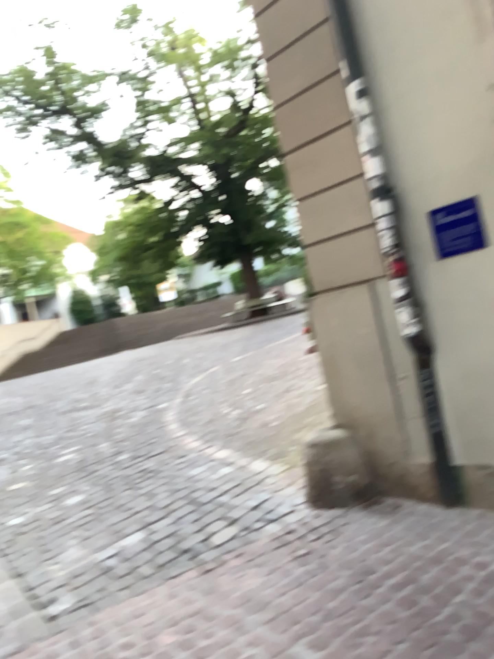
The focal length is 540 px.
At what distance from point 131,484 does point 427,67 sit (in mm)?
3816

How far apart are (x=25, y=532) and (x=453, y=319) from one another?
3.37 meters

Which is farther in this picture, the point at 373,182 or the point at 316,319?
the point at 316,319

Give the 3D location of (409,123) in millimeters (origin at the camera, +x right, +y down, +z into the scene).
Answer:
(912, -1154, 3053)

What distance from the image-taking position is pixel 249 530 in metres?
3.38

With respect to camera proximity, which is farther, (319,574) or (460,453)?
(460,453)

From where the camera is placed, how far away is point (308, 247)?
3.68 meters

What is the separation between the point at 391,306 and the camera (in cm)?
330

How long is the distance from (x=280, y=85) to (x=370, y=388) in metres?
2.10

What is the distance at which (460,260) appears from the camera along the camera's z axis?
2984 mm

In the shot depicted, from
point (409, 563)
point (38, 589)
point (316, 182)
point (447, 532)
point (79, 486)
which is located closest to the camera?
point (409, 563)

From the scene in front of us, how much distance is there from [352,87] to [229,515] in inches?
111

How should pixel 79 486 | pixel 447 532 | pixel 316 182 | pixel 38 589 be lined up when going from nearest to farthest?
pixel 447 532
pixel 38 589
pixel 316 182
pixel 79 486

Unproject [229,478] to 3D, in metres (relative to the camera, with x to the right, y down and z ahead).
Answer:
(-0.15, 1.21, 4.33)

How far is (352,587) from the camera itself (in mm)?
2562

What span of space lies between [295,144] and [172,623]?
2890mm

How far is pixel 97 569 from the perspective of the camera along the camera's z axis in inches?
127

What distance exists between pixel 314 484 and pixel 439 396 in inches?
39.5

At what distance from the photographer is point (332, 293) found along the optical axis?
3.61 meters

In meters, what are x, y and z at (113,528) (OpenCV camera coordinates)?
(-0.95, 1.41, 3.79)

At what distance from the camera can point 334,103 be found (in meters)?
3.37

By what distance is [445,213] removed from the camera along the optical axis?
300cm
